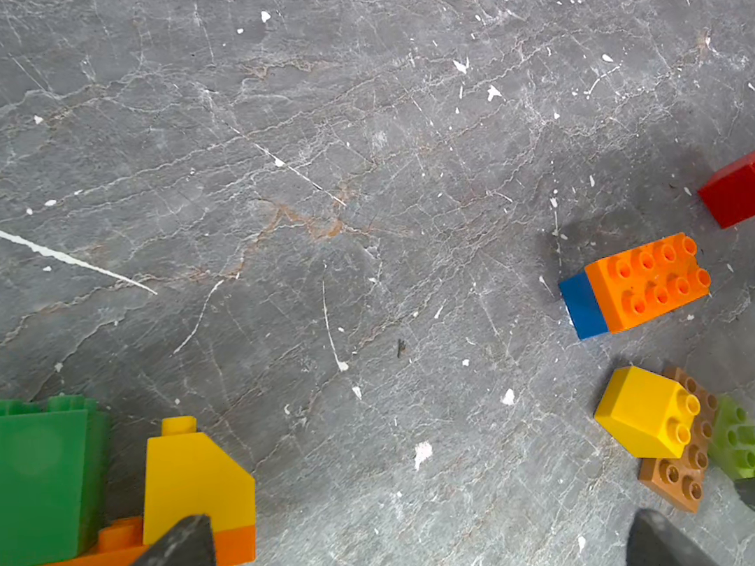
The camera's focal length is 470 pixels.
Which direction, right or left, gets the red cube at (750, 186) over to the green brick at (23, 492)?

left

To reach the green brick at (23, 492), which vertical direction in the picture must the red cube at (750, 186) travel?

down

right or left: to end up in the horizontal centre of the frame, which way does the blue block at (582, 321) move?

left

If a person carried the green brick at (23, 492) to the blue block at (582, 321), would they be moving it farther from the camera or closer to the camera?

farther

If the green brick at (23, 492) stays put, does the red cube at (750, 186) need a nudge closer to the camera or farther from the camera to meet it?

closer

